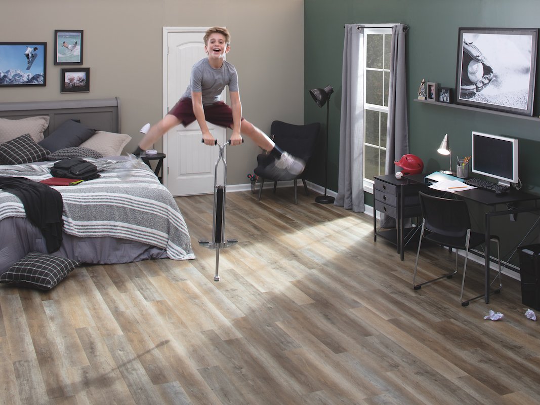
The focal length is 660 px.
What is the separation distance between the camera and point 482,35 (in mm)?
5678

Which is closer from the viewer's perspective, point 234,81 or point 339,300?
point 234,81

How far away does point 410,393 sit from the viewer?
381 centimetres

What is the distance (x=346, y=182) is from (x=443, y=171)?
181cm

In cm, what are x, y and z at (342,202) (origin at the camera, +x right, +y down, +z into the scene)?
(87, 0, 802)

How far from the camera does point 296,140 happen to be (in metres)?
8.41

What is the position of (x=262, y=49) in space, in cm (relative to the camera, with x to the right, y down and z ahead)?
(-9, -198, 864)

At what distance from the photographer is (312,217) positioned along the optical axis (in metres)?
7.60

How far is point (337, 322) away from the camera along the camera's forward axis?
15.7ft

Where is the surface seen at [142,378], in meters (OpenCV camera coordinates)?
(-0.76, 1.05, 3.97)

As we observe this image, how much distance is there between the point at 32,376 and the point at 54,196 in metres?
2.14

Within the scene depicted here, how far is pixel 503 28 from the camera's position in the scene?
5473 millimetres

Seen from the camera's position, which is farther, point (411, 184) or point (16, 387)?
point (411, 184)

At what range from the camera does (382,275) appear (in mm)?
5752

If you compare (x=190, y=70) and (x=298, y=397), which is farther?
(x=190, y=70)

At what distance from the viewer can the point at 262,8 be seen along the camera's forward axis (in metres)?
8.54

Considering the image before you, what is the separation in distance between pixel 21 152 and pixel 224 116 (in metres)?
4.06

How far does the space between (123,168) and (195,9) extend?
261cm

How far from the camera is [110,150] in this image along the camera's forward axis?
7546 millimetres

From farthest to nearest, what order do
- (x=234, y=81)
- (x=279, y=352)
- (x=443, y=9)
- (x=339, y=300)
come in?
1. (x=443, y=9)
2. (x=339, y=300)
3. (x=279, y=352)
4. (x=234, y=81)

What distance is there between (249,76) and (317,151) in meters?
1.32

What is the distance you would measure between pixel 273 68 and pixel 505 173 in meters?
4.13

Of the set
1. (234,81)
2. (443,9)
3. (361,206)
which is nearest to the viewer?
(234,81)
